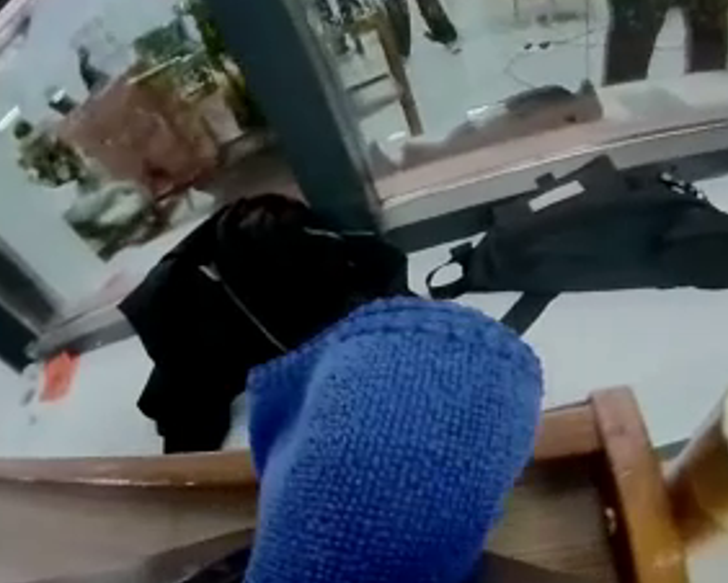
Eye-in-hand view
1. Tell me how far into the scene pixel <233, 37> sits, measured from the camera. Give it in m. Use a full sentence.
Along the camera's viewing axis, pixel <233, 37> is 0.370 meters out.
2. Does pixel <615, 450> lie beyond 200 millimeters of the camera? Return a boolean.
false
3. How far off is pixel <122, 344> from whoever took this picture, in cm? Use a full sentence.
Pixel <122, 344> appears at a camera distance of 72.4 centimeters.
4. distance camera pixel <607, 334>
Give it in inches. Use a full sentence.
Relative to the camera, pixel <607, 334> sits at a depth of 16.1 inches.
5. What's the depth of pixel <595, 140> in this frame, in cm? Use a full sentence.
Pixel <595, 140> lies at roughly 56.5 centimeters from the camera.
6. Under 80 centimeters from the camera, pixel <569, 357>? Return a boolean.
true
